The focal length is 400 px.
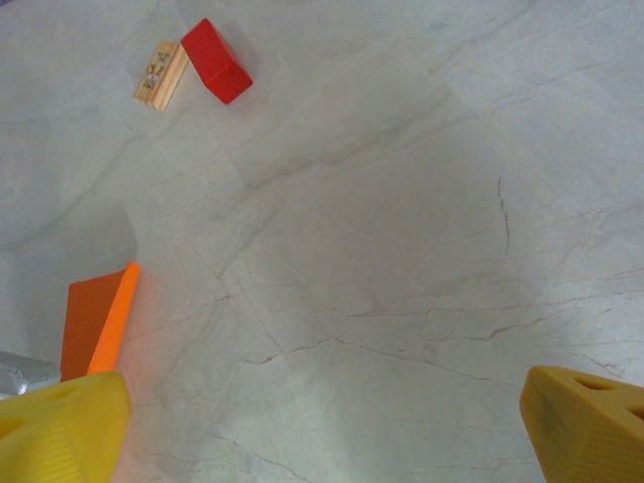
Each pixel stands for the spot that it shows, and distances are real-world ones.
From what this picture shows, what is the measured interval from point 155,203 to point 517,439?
0.299 m

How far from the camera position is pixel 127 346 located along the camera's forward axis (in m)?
0.303

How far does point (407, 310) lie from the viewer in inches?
9.09

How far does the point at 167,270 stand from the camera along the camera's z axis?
305 mm

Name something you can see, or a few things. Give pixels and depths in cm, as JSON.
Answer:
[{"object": "paper", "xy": [97, 322], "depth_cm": 29.2}, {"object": "red block", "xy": [216, 60], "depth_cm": 30.0}]

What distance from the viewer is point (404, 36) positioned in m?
0.277

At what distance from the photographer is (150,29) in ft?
1.276

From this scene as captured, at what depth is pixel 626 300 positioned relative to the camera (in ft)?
0.632

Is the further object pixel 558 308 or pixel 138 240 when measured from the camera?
pixel 138 240

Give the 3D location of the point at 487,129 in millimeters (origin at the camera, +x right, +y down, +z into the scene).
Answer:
(103, -69, 239)

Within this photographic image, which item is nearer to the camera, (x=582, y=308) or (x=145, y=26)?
(x=582, y=308)

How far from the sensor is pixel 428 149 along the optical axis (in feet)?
0.820

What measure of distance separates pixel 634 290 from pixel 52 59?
22.42 inches

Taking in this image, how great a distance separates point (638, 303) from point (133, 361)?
32.0cm

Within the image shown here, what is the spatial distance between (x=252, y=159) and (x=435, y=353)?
0.188m

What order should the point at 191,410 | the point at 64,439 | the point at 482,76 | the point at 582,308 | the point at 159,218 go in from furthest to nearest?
the point at 159,218
the point at 191,410
the point at 482,76
the point at 582,308
the point at 64,439

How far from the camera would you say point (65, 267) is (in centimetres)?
35.0

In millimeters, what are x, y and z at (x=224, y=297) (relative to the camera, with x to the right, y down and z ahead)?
(-66, 39, 280)
